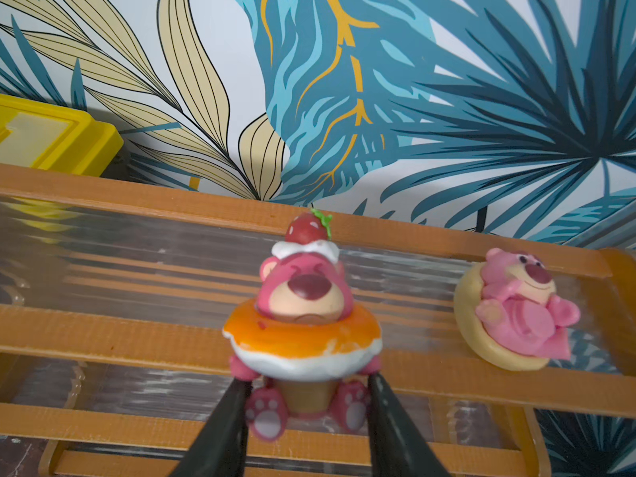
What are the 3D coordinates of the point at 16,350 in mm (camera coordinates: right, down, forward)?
(-144, 50, 122)

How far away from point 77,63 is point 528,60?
0.596 metres

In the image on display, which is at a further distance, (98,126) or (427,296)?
(98,126)

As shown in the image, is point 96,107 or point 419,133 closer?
point 419,133

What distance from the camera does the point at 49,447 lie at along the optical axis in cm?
29.0

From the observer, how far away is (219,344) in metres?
0.138

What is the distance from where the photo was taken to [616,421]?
370mm

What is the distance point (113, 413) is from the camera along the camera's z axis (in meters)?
0.222

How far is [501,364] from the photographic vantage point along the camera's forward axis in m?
0.154

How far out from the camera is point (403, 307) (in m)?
0.172

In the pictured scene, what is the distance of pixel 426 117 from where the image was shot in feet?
1.160

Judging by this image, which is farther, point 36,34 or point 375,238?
point 36,34

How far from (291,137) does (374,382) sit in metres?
0.382

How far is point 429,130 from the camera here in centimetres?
36.7

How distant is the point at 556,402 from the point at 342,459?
167mm

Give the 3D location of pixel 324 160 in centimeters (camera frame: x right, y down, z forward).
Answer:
(1.0, -11.8, 43.6)

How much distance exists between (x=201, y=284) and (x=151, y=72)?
37.2 centimetres
